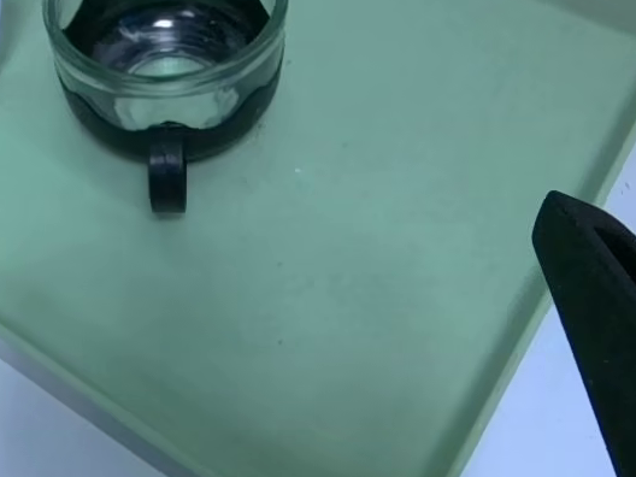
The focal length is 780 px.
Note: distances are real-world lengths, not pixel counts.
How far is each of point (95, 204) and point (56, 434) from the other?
3.15 inches

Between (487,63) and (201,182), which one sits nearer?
(201,182)

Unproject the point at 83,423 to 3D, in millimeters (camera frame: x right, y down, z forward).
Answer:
(-69, 55, 222)

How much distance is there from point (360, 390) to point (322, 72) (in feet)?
0.403

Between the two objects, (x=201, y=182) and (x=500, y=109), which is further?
(x=500, y=109)

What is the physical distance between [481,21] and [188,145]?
0.133 m

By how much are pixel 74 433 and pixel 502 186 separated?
0.162 metres

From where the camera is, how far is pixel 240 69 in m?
0.233

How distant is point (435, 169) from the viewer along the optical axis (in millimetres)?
279

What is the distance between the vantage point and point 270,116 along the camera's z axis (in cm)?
28.4

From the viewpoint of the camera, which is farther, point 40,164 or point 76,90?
point 40,164

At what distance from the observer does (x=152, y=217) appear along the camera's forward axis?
259 millimetres

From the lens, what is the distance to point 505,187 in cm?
27.9

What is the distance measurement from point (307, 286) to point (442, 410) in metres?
0.054

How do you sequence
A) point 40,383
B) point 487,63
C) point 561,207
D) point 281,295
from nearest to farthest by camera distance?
point 561,207
point 40,383
point 281,295
point 487,63

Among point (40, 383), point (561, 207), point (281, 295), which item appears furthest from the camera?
point (281, 295)

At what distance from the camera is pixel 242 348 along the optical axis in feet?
0.783

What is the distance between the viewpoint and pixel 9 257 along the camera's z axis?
0.805 feet

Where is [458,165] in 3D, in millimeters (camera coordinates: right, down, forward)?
(46, -25, 281)

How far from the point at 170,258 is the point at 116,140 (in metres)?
0.043

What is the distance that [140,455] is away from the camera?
0.721ft

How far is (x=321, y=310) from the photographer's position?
0.248 meters

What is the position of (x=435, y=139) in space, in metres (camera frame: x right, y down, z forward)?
(0.039, -0.035, 0.286)
